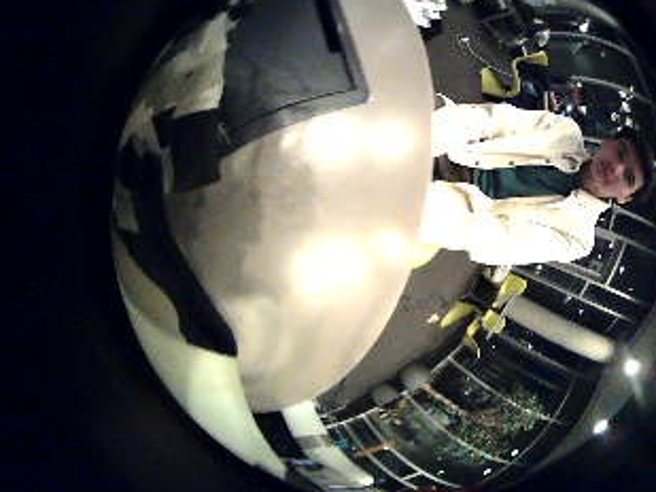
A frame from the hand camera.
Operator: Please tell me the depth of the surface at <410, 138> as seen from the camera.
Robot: The surface at <410, 138> has a depth from the camera of 11.9 centimeters.
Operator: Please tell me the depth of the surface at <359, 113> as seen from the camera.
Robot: The surface at <359, 113> has a depth from the camera of 10.3 centimeters.
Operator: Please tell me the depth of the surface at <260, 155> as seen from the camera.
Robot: The surface at <260, 155> has a depth from the camera of 10.7 centimeters.
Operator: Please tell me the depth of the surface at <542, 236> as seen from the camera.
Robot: The surface at <542, 236> has a depth from the camera of 13.1 centimeters.
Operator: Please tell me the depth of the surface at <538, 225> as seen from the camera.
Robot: The surface at <538, 225> has a depth from the camera of 14.3 centimeters.
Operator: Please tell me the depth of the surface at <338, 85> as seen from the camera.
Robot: The surface at <338, 85> has a depth from the camera of 8.9 centimeters.
